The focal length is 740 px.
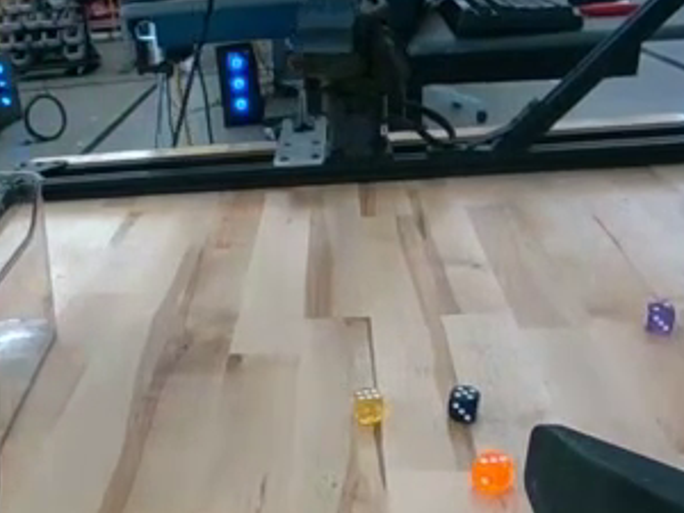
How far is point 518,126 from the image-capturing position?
29.52 inches

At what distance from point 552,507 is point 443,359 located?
13.26 inches

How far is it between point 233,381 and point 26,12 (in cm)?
471.7

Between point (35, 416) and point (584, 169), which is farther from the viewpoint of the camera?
point (584, 169)

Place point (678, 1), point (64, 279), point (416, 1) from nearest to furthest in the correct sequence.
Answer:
point (64, 279) → point (678, 1) → point (416, 1)

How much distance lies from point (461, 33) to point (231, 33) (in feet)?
1.068

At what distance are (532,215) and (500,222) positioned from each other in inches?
1.22

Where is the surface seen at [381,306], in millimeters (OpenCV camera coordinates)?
(24, 34, 504)

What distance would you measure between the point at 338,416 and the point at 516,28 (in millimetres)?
844

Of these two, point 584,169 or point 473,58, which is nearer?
point 584,169

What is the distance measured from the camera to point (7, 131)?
4.508 metres

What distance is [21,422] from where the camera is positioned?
383 mm

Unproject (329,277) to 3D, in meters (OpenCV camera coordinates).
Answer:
(-0.011, 0.015, 0.549)

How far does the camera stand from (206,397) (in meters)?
0.407

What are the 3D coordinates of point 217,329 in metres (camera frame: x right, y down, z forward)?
(-0.083, 0.048, 0.482)

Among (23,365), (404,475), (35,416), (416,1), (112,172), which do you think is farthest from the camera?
(416,1)

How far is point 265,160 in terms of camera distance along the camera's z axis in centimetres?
78.7

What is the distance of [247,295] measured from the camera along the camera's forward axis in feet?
1.721

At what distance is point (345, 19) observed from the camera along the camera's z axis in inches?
26.80

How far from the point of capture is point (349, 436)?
1.224 feet

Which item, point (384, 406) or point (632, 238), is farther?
point (632, 238)

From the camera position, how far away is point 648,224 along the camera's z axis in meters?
0.618

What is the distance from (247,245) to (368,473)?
301 millimetres
